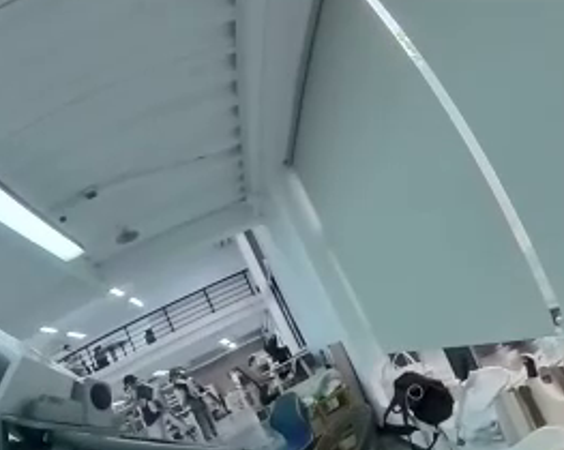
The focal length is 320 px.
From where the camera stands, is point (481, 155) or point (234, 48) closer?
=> Point (481, 155)
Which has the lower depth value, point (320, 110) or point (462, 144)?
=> Point (462, 144)
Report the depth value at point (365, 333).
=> 2.43 meters
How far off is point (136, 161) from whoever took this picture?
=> 2.64 meters
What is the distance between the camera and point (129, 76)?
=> 2.03 meters
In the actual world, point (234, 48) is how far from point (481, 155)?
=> 1.80 meters
